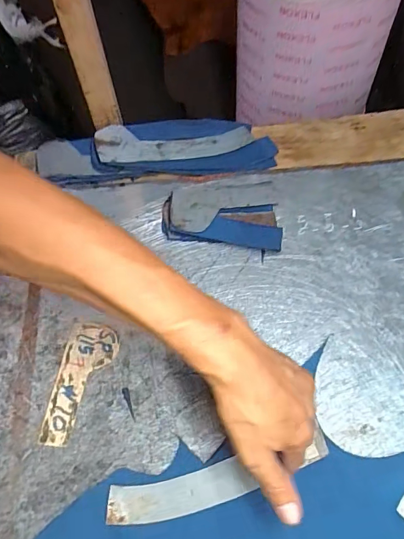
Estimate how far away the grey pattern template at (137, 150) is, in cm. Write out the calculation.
Edge pixels: (95, 141), (253, 141)
Real span ≈ 21.4 cm
Span in pixels = 253 - 95 = 158 px
Focal length ≈ 400 px
Distance from the camera = focal length · real span / span in pixels = 400 · 21.4 / 158 = 54.2 cm
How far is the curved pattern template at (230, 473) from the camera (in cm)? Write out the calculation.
Edge pixels: (106, 514), (326, 445)
Real span ≈ 21.5 cm
Span in pixels = √((326 - 106)² + (514 - 445)²) = 231 px
Distance from the camera = focal length · real span / span in pixels = 400 · 21.5 / 231 = 37.2 cm
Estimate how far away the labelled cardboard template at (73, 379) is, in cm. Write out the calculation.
Edge pixels: (102, 324), (51, 447)
Real span ≈ 14.0 cm
Span in pixels = √((102 - 51)² + (447 - 324)²) = 133 px
Distance from the camera = focal length · real span / span in pixels = 400 · 14.0 / 133 = 42.1 cm
